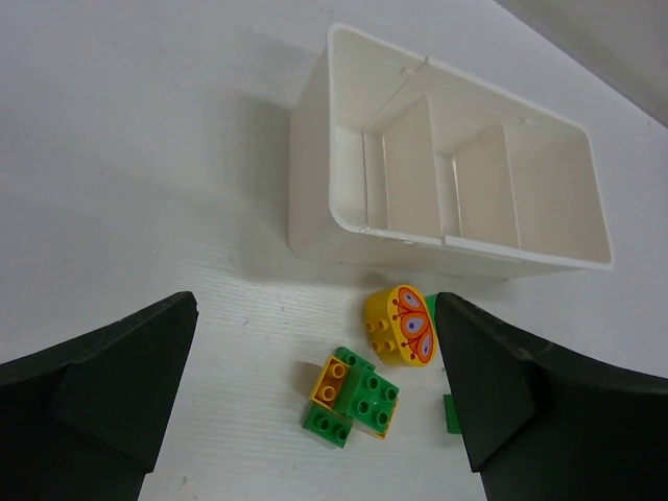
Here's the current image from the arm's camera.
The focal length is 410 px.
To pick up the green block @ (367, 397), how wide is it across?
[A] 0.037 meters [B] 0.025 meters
A
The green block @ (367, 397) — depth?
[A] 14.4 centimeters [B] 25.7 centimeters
B
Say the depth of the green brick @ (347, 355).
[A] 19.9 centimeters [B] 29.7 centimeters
B
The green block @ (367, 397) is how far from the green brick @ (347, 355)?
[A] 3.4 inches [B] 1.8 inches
B
